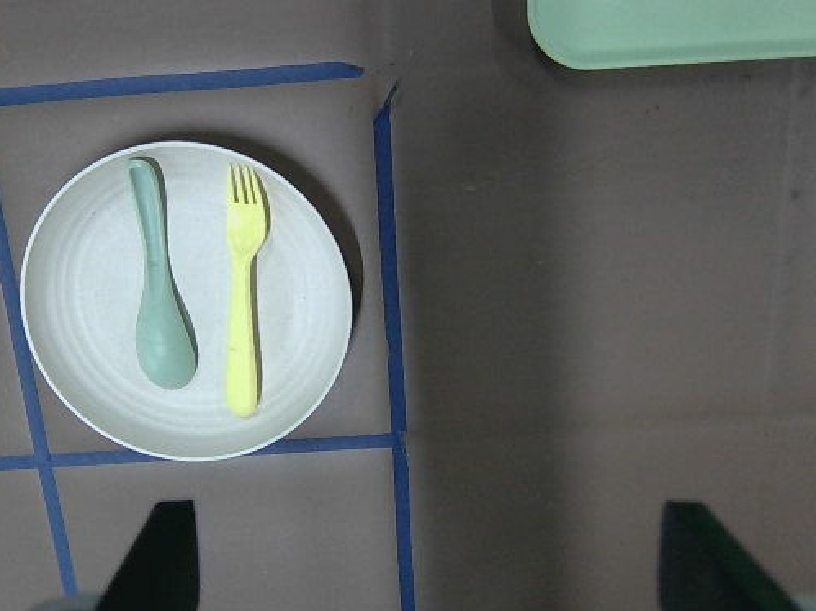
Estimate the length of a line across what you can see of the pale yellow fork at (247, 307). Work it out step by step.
Real size ≈ 16.2 cm
Edges: (247, 165), (247, 417)
Apparent size = 417 - 165 = 252 px
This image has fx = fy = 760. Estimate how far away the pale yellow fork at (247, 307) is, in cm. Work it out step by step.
Distance from the camera = focal length · real size / apparent size = 760 · 16.2 / 252 = 48.9 cm
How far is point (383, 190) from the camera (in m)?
0.462
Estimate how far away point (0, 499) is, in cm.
52.1
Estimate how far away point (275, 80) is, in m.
0.447
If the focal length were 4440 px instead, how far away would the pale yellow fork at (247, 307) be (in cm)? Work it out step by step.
Distance from the camera = focal length · real size / apparent size = 4440 · 16.2 / 252 = 285.4 cm
